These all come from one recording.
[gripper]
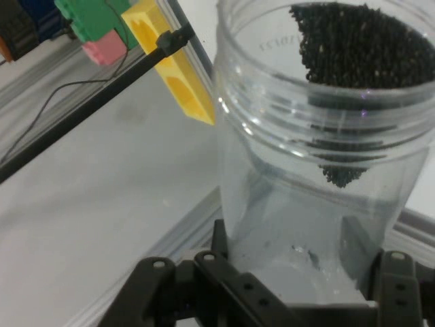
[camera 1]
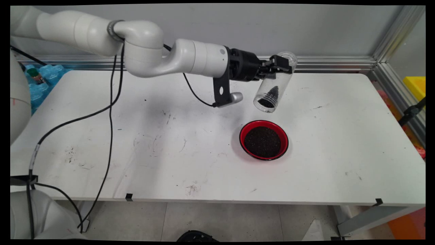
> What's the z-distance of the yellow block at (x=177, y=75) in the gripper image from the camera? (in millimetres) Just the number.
906
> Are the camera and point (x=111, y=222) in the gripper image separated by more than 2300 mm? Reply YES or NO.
NO
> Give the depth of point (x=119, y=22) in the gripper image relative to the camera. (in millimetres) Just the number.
2111
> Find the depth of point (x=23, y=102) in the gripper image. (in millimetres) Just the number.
2528
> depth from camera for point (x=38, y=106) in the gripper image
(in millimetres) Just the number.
2343
